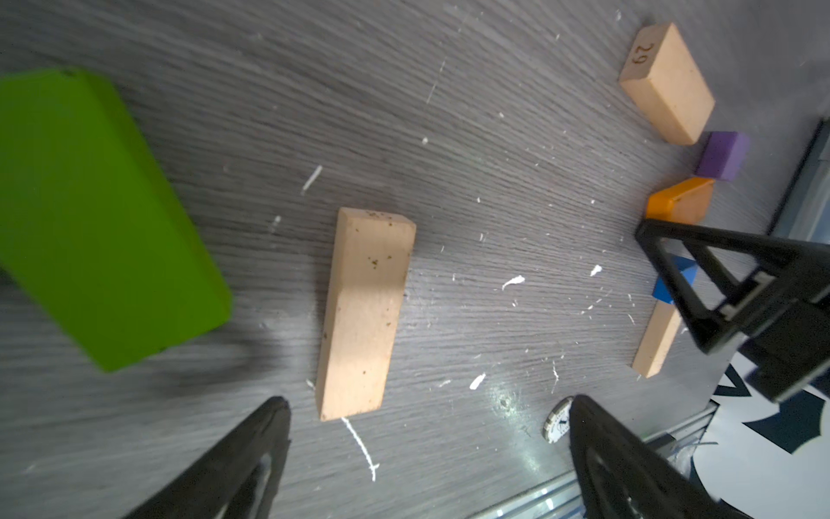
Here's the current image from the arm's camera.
Prompt: Should the photographer's focus distance for the purple cube at (724, 154) be set farther or nearer compared with that for the green brick at (105, 253)? Return JSON.
Response: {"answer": "farther"}

Prompt: If the orange brick at (678, 204) were nudged away from the picture's centre line, which way would it travel, left or right? Return JSON.
Response: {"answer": "right"}

Prompt: Panning a tight window horizontally from the green brick at (105, 253) toward the orange brick at (678, 204): is that a pan to the left or right? Return JSON.
Response: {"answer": "right"}

Prompt: Imagine walking toward the camera from a point far beyond both objects along its line of sight. Which would you reach first, the purple cube at (724, 154) or the green brick at (105, 253)? Return JSON.
Response: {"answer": "the purple cube"}

Prompt: In a left-right mirrored copy of the photo, which side of the green brick at (105, 253) is the plain tan block at (661, 80) on, left or right? Return JSON.
Response: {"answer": "left"}

